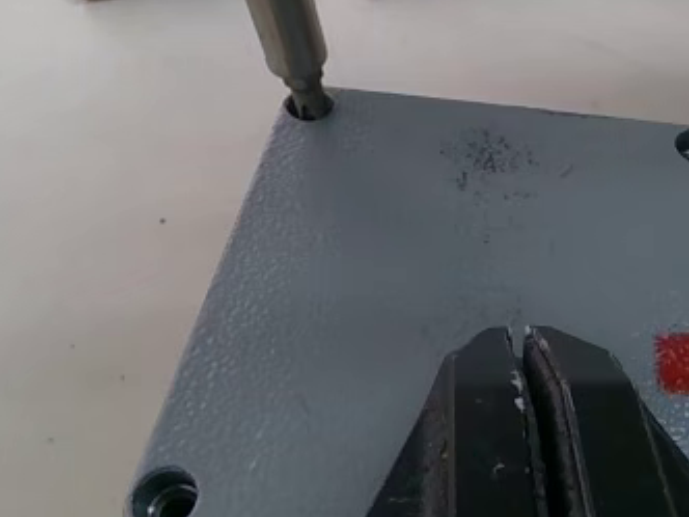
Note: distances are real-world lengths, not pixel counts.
direct distance pixel column 326, row 488–pixel column 36, row 455: 9 centimeters
camera-to-pixel column 36, row 455 distance: 17 centimeters
pixel column 451, row 129 observed depth: 13 centimeters
pixel column 368, row 341 distance to camera: 11 centimeters
